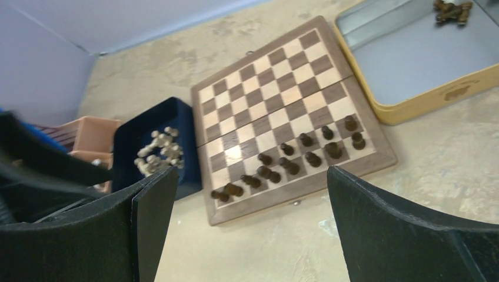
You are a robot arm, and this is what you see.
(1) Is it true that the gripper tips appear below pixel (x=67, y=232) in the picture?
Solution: No.
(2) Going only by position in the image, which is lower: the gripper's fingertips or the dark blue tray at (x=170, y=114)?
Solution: The gripper's fingertips are lower in the image.
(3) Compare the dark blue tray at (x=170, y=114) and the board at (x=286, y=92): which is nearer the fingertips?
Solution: The answer is the board.
